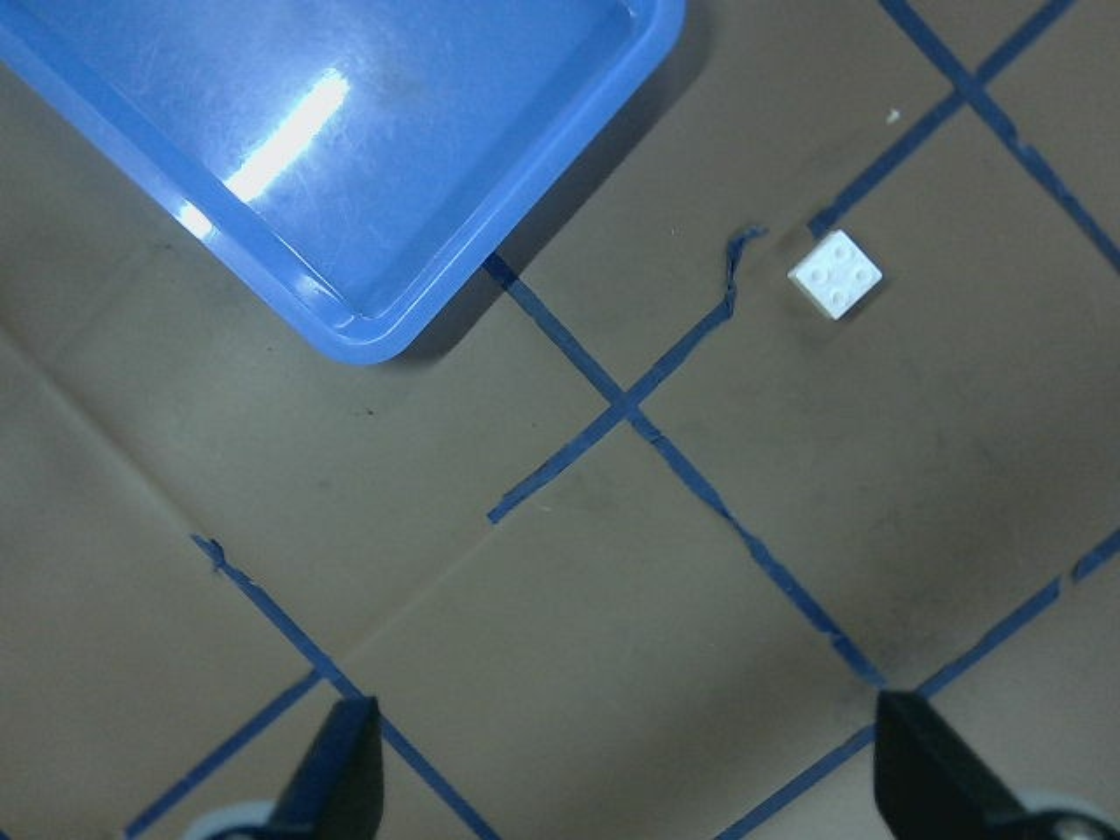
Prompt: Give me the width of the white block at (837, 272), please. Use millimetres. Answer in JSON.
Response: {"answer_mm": 33}

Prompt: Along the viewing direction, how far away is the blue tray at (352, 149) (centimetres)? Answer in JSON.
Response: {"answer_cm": 44.2}

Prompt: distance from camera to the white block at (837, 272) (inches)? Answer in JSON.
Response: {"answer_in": 16.3}

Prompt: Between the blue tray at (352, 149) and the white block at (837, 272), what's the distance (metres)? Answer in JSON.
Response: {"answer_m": 0.265}

